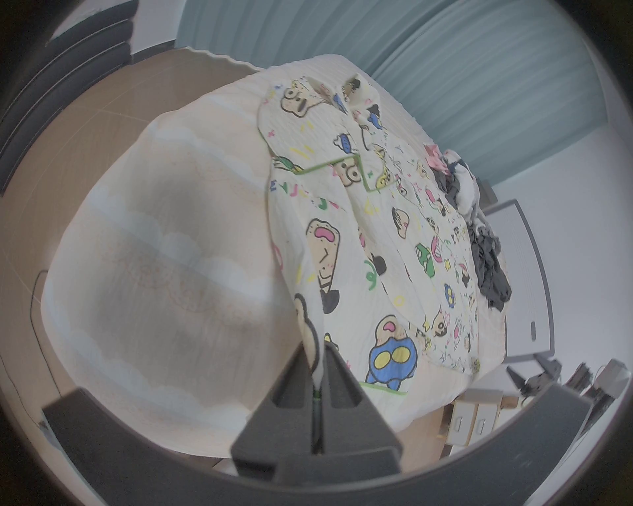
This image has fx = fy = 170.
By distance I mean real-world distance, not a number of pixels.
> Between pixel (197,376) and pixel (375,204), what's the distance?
208 millimeters.
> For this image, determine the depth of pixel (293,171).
136 millimeters.
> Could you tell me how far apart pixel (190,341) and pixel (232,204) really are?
85 millimeters.
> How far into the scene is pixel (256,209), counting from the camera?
111 millimeters.
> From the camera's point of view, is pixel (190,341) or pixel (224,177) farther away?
Pixel (224,177).
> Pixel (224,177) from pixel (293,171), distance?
57 millimeters.
